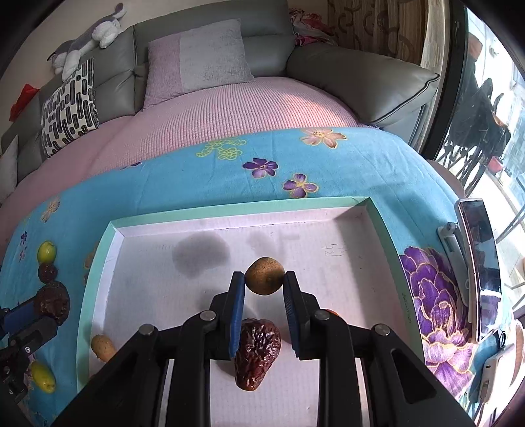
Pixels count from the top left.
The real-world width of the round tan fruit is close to 2.5 centimetres.
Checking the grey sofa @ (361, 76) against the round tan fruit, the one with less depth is the round tan fruit.
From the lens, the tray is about 15.2 centimetres away.
